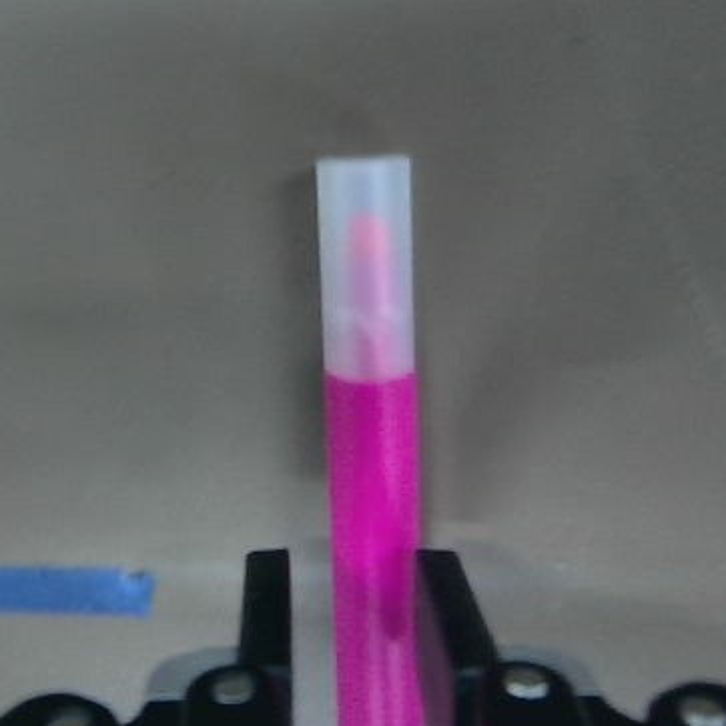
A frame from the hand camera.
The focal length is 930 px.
Distance from the claw tips to the magenta pen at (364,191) is estimated at 72 mm.
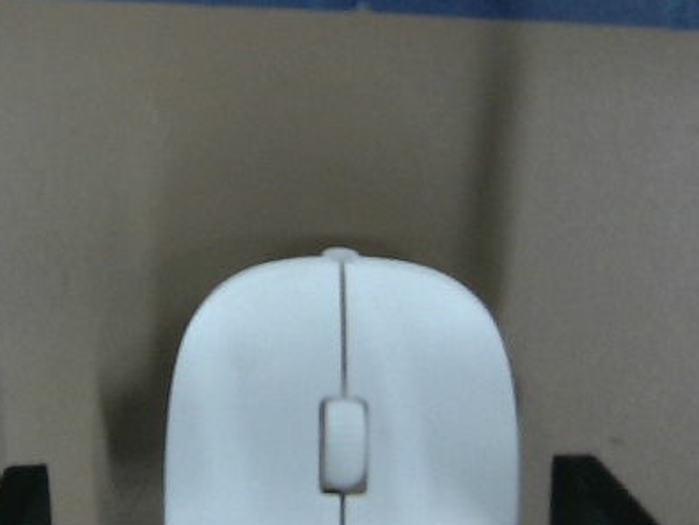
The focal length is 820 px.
Distance from the claw tips to the white mouse is estimated at 32 mm.
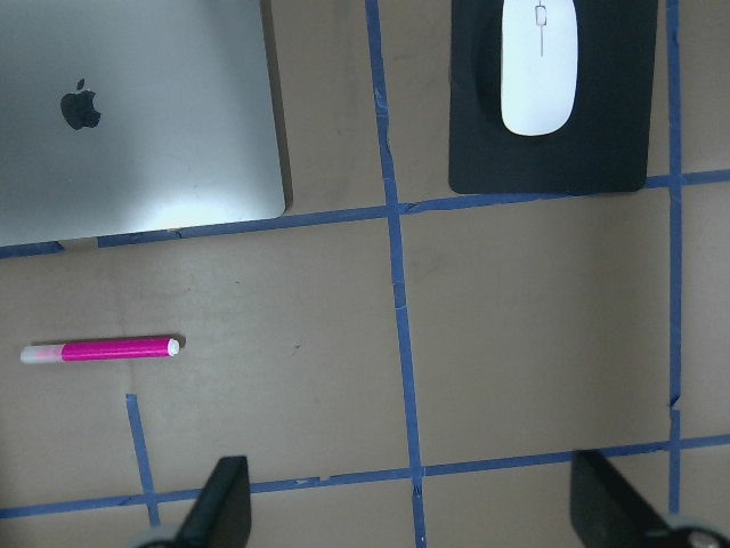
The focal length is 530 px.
Distance from the claw tips to the white mouse is estimated at 366 mm.
